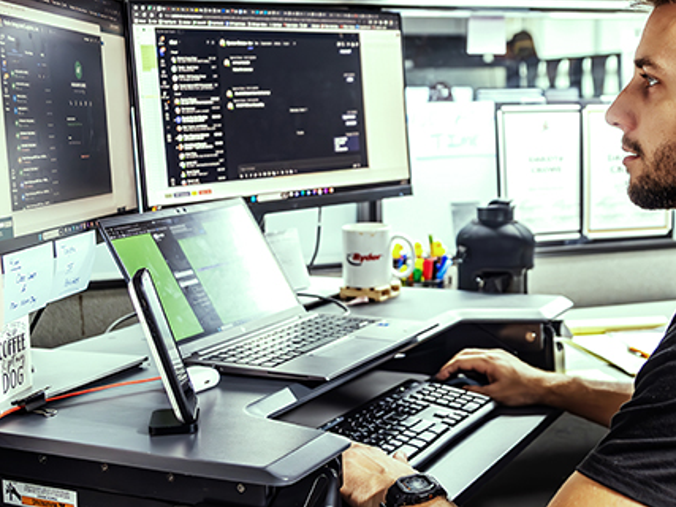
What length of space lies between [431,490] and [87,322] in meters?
0.97

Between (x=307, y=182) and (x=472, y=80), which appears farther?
(x=472, y=80)

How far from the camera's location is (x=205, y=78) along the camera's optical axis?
1.41 m

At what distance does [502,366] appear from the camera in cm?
129

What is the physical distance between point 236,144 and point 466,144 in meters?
0.62

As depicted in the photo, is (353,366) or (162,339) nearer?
(162,339)

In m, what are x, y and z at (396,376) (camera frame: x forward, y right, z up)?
(1.34, 0.09, -0.19)

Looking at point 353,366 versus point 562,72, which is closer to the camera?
point 353,366

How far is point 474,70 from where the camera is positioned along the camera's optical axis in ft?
6.12

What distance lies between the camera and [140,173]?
136cm

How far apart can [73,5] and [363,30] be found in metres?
0.54

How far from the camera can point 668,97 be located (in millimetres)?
990

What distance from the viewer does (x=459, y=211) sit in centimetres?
187

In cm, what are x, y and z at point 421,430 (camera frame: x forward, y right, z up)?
(111, 11, -22)

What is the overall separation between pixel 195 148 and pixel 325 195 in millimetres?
249

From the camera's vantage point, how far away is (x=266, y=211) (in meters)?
1.48

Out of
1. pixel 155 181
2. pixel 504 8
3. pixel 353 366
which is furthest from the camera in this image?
pixel 504 8

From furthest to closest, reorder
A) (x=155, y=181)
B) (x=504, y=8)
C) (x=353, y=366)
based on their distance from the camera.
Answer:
1. (x=504, y=8)
2. (x=155, y=181)
3. (x=353, y=366)

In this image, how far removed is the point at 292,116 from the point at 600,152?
77 centimetres

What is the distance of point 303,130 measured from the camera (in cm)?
151

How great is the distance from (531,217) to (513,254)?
0.89 feet

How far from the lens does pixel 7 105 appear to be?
1.04 metres

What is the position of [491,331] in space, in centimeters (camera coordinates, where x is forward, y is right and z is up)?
(146, 26, -13)
